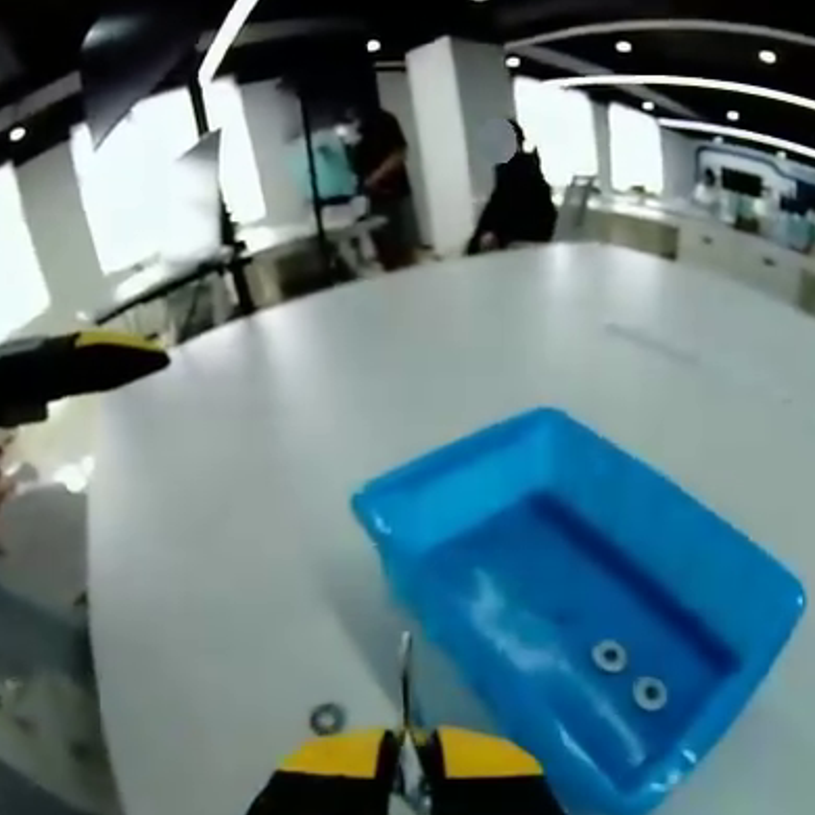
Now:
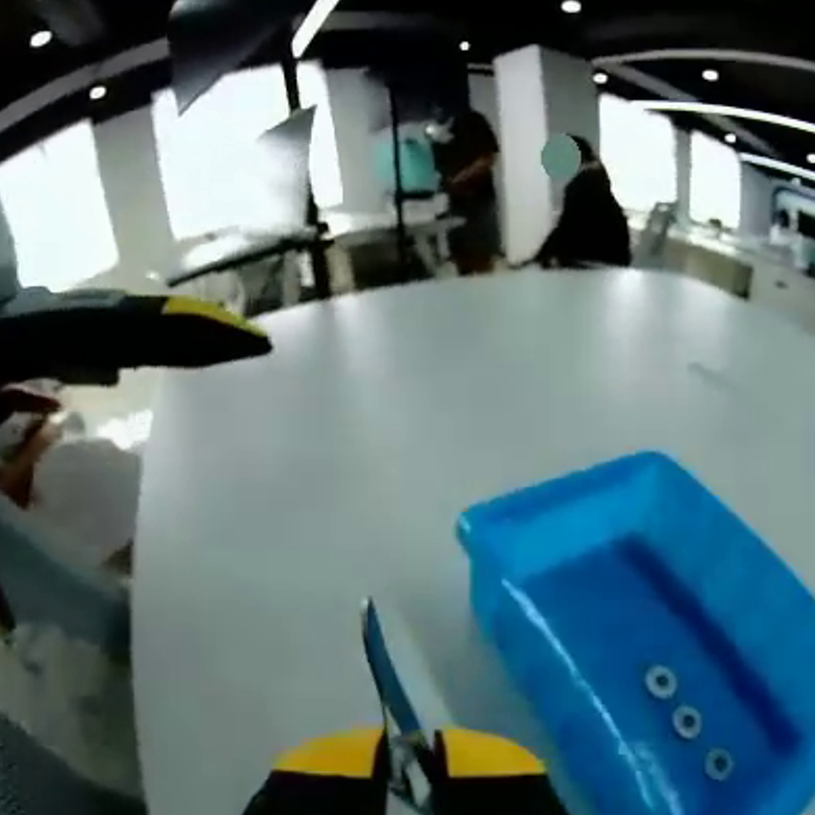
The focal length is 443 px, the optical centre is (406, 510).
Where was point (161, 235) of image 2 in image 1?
[91, 272]
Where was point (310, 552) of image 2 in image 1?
[241, 551]
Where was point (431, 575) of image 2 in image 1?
[350, 555]
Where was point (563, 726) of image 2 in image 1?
[475, 672]
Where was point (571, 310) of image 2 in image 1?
[485, 292]
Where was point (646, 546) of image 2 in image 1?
[558, 499]
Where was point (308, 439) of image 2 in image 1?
[235, 450]
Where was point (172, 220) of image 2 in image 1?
[99, 256]
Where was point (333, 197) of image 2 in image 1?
[256, 211]
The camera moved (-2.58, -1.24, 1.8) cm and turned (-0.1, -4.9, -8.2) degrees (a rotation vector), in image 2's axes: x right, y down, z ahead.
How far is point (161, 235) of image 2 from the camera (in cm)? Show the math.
In image 1: (91, 272)
Lens distortion: too large to triangulate
Estimated depth ~ 276.7 cm
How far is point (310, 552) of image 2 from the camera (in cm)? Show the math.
In image 1: (241, 551)
Lens distortion: too large to triangulate
Estimated depth ~ 24.4 cm
